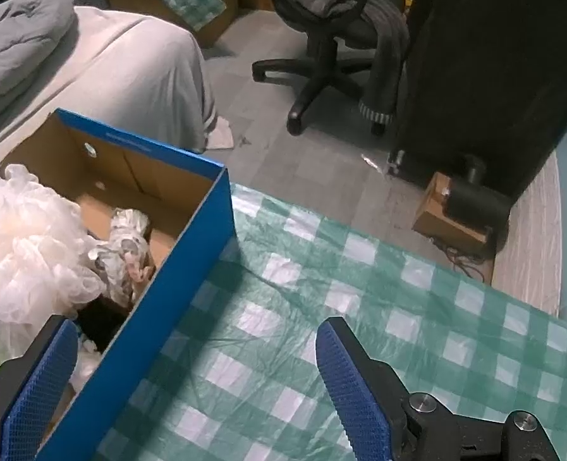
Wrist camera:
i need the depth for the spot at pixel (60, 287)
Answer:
~243 mm
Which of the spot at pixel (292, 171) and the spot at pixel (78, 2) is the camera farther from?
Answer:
the spot at pixel (78, 2)
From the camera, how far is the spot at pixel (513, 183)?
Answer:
~1082 mm
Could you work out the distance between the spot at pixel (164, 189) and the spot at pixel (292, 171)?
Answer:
~961 mm
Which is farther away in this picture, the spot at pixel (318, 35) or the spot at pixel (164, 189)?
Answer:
the spot at pixel (318, 35)
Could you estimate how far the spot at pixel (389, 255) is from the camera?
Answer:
~414 mm
